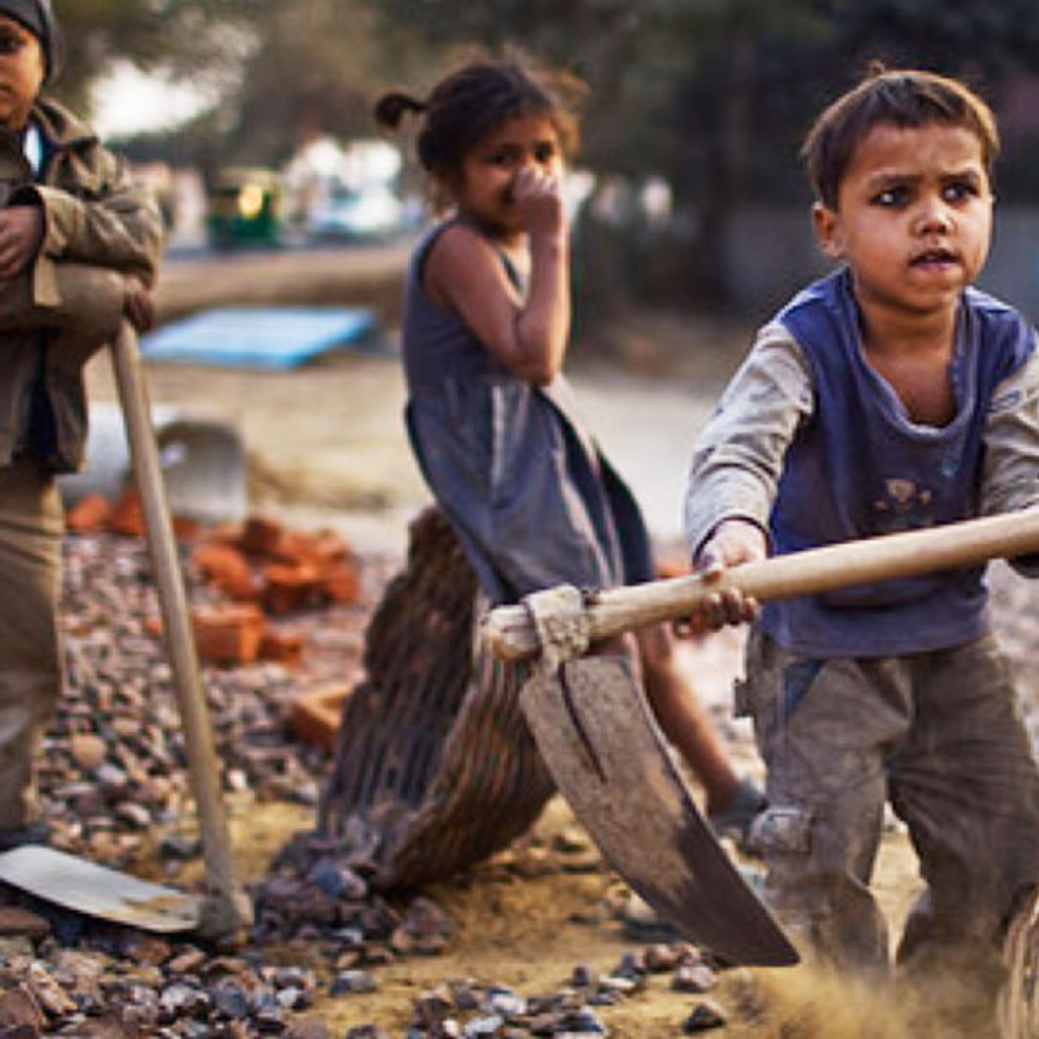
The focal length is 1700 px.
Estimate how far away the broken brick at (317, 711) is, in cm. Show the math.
Edges: (281, 715), (344, 714)
Physical span ≈ 16.6 cm
Span in pixels = √((344 − 281)² + (715 − 714)²) = 63 px
Distance from the camera = focal length × physical span ÷ span in pixels = 1700 × 16.6 ÷ 63 = 447.9 cm
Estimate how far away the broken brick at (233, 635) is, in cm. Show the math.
Edges: (192, 631), (267, 631)
Physical span ≈ 22.3 cm
Span in pixels = 267 − 192 = 75 px
Distance from the camera = focal length × physical span ÷ span in pixels = 1700 × 22.3 ÷ 75 = 505.5 cm
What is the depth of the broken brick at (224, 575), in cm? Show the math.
Edges: (194, 548), (258, 596)
Physical span ≈ 28.2 cm
Span in pixels = √((258 − 194)² + (596 − 548)²) = 80 px
Distance from the camera = focal length × physical span ÷ span in pixels = 1700 × 28.2 ÷ 80 = 599.2 cm
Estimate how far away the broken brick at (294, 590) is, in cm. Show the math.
Edges: (259, 595), (321, 595)
Physical span ≈ 22.0 cm
Span in pixels = 321 − 259 = 62 px
Distance from the camera = focal length × physical span ÷ span in pixels = 1700 × 22.0 ÷ 62 = 603.2 cm
